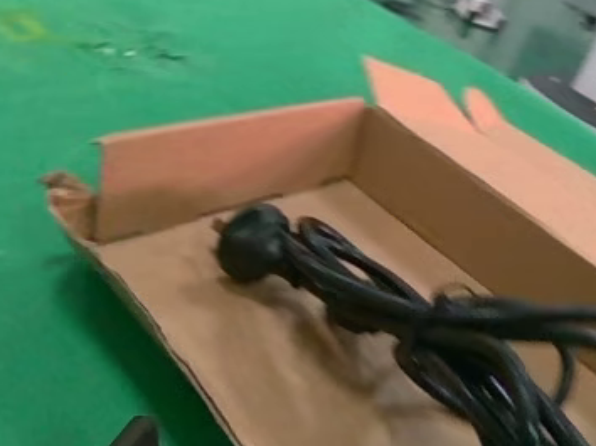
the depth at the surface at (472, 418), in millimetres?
Roughly 230 mm
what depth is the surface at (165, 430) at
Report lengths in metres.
Roughly 0.25 m
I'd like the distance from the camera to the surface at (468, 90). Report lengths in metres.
Roughly 0.57 m
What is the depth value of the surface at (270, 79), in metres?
Roughly 0.51 m
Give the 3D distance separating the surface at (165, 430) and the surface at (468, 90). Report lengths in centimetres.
Roughly 42 cm
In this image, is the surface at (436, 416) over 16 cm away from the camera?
Yep
